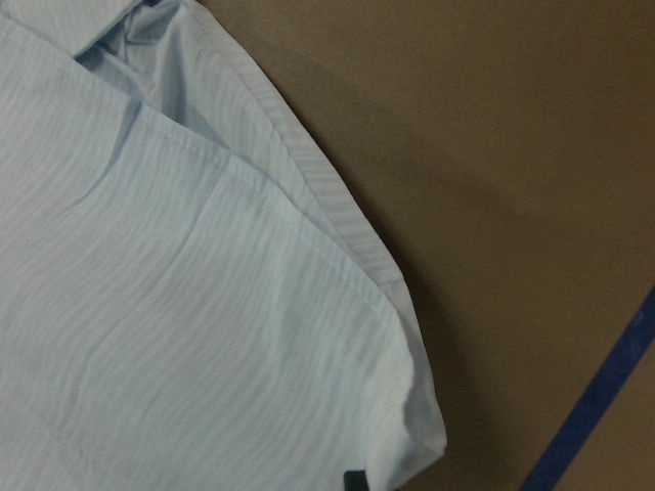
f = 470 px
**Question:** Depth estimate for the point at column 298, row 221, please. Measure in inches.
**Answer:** 8.0in

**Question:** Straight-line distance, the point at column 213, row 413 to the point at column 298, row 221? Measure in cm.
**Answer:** 9.5cm

